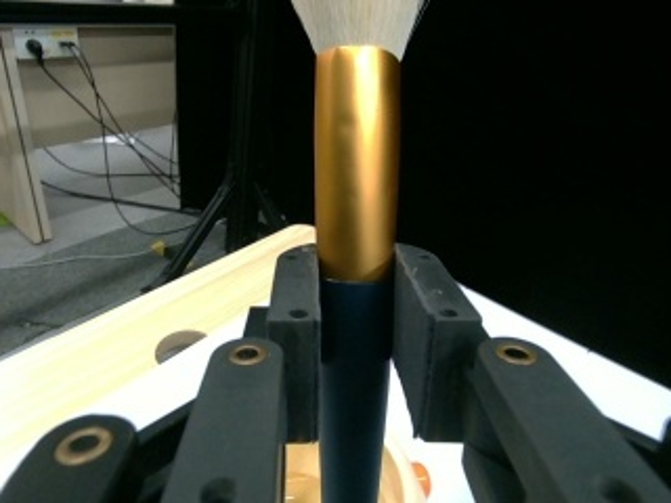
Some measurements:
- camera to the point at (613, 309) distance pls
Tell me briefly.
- Close to 821 millimeters.
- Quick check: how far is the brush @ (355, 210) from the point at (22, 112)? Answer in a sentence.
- It comes to 1580 millimeters.
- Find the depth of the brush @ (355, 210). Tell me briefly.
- About 92 millimeters from the camera.
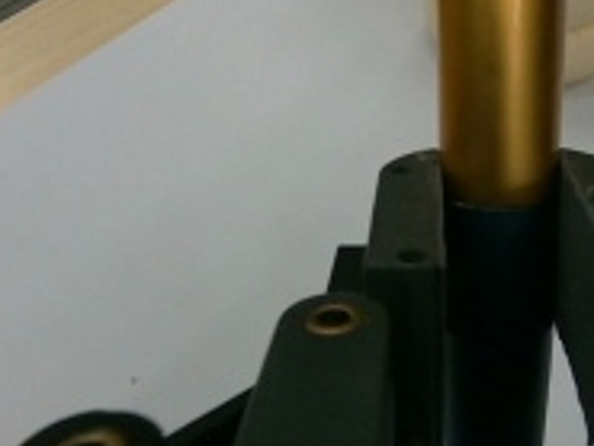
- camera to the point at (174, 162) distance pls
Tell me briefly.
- Close to 317 millimeters.
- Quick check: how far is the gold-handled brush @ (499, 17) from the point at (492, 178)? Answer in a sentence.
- It comes to 20 millimeters.
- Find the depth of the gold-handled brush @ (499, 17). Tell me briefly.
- About 79 millimeters from the camera.
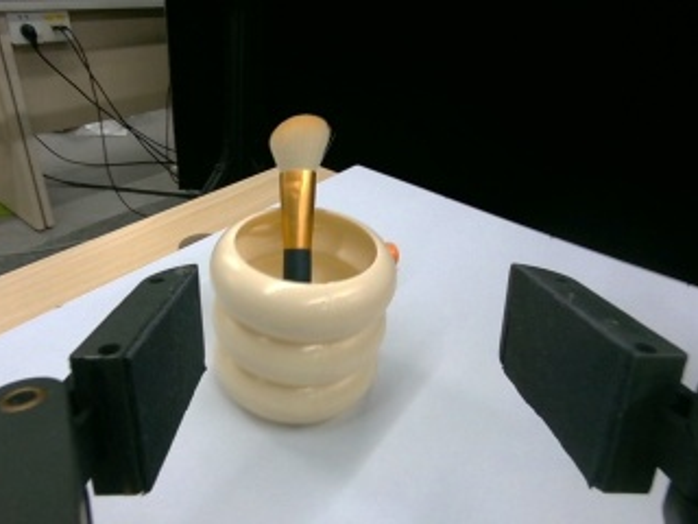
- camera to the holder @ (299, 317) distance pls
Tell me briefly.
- Close to 231 millimeters.
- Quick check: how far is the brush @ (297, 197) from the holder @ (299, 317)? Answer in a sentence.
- It comes to 78 millimeters.
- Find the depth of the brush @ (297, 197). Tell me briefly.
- About 275 millimeters from the camera.
